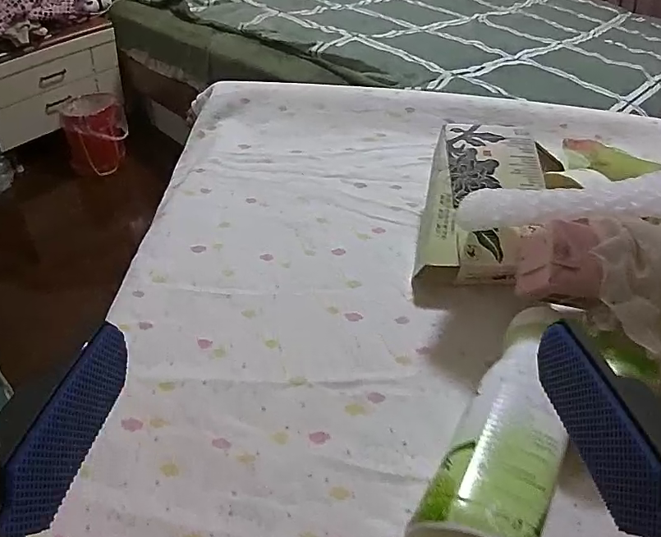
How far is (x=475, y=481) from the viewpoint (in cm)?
17.7

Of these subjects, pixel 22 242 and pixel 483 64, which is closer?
pixel 483 64

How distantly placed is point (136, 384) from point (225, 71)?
4.175 ft

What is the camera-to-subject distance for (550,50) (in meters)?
1.28

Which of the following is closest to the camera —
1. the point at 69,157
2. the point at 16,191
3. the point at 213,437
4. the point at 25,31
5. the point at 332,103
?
the point at 213,437

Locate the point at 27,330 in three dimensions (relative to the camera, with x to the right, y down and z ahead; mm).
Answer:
(-842, 204, 1231)

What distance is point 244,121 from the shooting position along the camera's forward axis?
19.02 inches

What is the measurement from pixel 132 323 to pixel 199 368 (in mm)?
57

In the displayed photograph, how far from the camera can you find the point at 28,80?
1539mm

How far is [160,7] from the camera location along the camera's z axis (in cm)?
164.8

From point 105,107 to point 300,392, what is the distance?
1.73 meters

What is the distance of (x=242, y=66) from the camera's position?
1296 millimetres

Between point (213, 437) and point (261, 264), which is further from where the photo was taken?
point (261, 264)

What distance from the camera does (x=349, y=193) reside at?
0.41 metres

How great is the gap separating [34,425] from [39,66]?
194.5 centimetres

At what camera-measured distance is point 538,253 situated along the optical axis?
0.27m

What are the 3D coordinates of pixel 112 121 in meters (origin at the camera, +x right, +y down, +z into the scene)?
(-0.816, -0.528, 1.704)

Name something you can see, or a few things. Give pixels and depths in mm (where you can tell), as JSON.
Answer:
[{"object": "green checked cover", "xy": [412, 18], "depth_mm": 1487}, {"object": "printed carton", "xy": [473, 181]}, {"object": "white dotted cloth", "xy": [297, 273], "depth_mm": 341}, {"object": "red bucket", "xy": [96, 133], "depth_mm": 1667}]
